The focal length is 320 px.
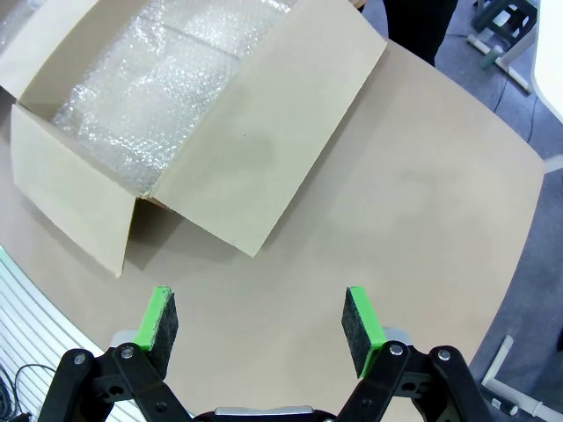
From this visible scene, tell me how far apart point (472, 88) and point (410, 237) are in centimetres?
147.8

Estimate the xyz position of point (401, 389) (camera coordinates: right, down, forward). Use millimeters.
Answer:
(44, 64, 99)

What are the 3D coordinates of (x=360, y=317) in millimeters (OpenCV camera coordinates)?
(31, 40, 120)

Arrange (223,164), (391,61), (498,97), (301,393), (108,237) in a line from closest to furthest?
(223,164)
(108,237)
(301,393)
(391,61)
(498,97)

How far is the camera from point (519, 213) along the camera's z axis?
39.2 cm

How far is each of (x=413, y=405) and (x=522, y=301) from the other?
4.474ft

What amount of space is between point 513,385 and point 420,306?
1511mm

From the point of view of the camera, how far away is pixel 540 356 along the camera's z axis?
3.908 ft

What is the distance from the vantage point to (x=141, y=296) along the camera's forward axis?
14.40 inches

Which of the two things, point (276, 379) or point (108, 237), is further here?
point (276, 379)

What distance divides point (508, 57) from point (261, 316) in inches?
74.83

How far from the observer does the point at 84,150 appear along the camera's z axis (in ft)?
1.116

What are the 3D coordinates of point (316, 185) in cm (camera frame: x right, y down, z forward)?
(4.2, -3.8, 38.7)

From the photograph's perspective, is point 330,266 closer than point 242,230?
No

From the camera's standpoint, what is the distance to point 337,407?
0.355 meters

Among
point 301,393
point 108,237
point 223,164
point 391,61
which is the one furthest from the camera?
point 391,61

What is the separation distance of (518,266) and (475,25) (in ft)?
4.603

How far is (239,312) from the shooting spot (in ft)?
1.204

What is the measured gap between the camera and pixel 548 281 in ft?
4.092

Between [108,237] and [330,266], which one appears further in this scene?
[330,266]

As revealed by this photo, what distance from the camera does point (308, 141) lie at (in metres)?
0.328

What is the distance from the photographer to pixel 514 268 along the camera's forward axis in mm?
382

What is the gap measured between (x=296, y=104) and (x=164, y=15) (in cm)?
30.2
